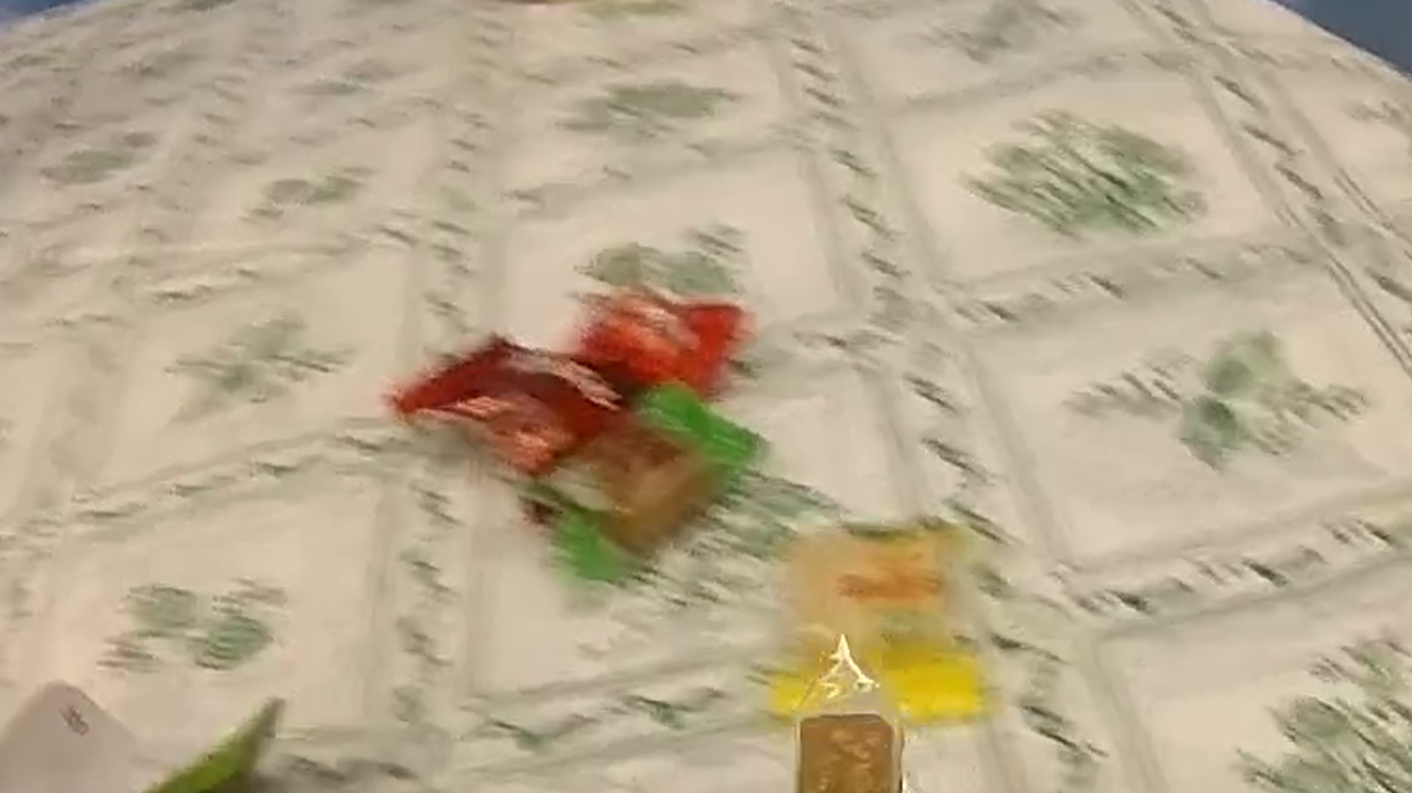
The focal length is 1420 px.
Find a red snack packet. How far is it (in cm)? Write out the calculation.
Position in the image: (644, 337)
Edges: (581, 328), (732, 352)
Apparent span = sqrt((732 - 581)^2 + (352 - 328)^2) = 153 px
True span: about 3.2 cm
Distance from the camera = focal length * true span / apparent span = 1420 * 3.2 / 153 = 29.7 cm
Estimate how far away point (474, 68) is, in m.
0.434
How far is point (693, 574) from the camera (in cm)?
24.7
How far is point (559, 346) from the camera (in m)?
0.307
